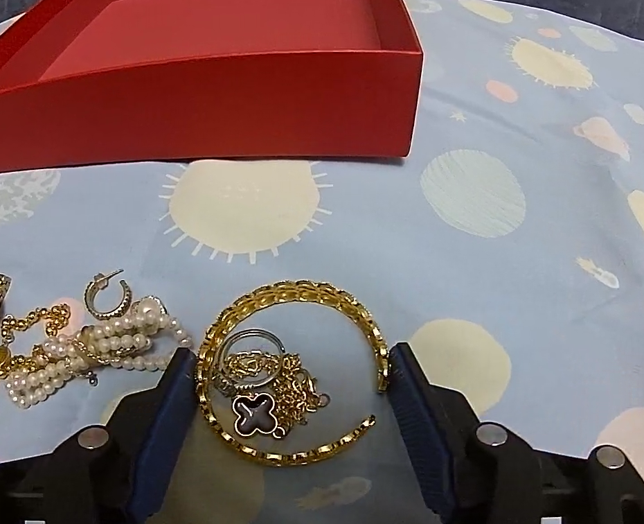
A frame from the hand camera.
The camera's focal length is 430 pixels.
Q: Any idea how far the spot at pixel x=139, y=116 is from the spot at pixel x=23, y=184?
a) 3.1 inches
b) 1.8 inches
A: a
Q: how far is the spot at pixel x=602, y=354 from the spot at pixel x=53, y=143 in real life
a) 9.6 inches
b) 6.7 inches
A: a
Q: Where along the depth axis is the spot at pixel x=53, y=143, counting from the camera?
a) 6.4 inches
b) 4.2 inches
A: a
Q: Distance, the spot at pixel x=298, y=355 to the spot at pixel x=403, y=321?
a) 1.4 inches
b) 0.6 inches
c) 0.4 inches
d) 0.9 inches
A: a
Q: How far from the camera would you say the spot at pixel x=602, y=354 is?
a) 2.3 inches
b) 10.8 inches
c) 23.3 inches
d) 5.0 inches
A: d
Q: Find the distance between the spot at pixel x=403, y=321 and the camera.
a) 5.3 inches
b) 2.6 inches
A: a
